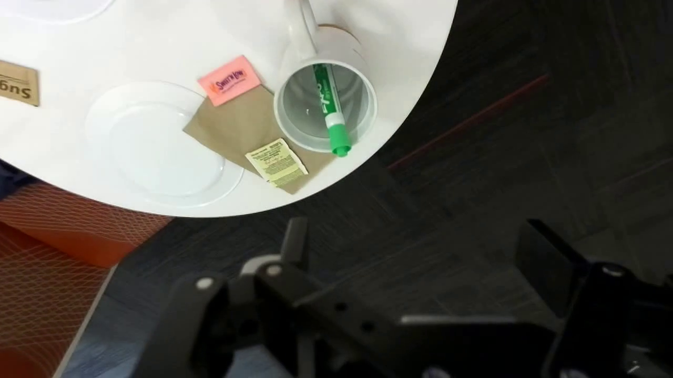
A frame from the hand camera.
quick q: the marker at <331, 105> under 0.77 m from the cam?
yep
At what distance from the camera does pixel <128, 85> appear, in meters?
Roughly 0.422 m.
What's the straight distance from the marker at <331, 105> over to pixel <47, 63>, in meters?
About 0.305 m.
How much is the distance from pixel <128, 85> to pixel <501, 234>, in meters?
~1.587 m
what depth is pixel <34, 321> at
Report lengths in meters.
Roughly 0.856 m from the viewpoint.
Guess how far pixel <470, 116> is from the lens. Report lengths in meters.
Looks like 1.280 m.
Pixel <47, 63> — depth, in meters?
Its depth is about 0.401 m.
Between pixel <470, 116> and pixel <34, 321>, how far is it, in meters?
~1.303 m
